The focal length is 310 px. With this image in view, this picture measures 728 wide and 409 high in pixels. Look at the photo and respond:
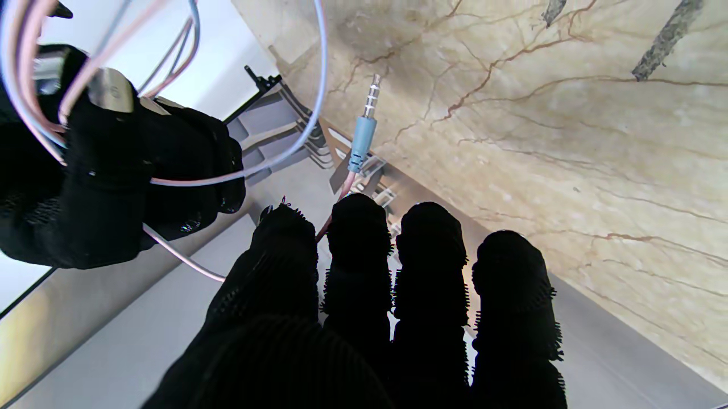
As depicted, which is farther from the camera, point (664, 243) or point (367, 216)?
point (664, 243)

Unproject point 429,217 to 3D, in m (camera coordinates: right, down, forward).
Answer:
(0.026, 0.001, 0.109)

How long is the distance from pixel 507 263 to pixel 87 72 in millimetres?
136

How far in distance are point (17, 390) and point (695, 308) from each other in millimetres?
1219

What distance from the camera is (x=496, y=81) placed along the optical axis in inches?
9.54

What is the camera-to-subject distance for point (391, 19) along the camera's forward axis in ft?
0.94

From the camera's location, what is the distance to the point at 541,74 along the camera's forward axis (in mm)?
205

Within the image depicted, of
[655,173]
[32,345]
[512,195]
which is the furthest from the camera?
[32,345]

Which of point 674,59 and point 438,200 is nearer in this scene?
point 674,59

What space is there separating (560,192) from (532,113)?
8.5 cm

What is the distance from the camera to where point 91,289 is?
2.677ft

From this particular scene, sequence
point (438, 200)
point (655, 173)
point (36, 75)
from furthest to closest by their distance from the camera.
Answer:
point (438, 200) → point (655, 173) → point (36, 75)

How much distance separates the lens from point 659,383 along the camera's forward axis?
1.061 feet

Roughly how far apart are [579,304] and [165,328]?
2.439 feet

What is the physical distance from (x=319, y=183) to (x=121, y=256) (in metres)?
0.66

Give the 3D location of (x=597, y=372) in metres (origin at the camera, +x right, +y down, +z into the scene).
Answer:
(0.278, 0.181, 0.352)

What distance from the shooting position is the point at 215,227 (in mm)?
788

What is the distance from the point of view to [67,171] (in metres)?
0.09

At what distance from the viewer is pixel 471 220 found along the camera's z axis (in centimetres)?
49.5

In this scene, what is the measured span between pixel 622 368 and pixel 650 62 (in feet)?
1.14

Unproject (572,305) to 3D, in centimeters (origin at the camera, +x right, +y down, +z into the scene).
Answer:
(27.4, 11.3, 38.9)

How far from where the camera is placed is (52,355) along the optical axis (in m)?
0.73
